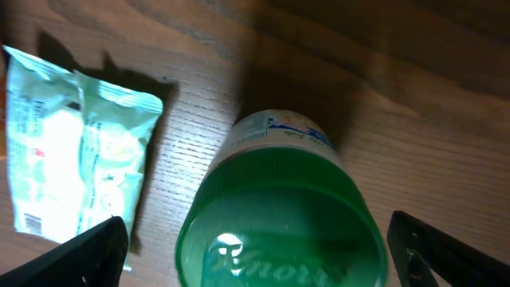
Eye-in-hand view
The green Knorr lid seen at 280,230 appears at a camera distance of 7.4 centimetres.
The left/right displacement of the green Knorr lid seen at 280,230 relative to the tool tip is 0.8 centimetres to the right.
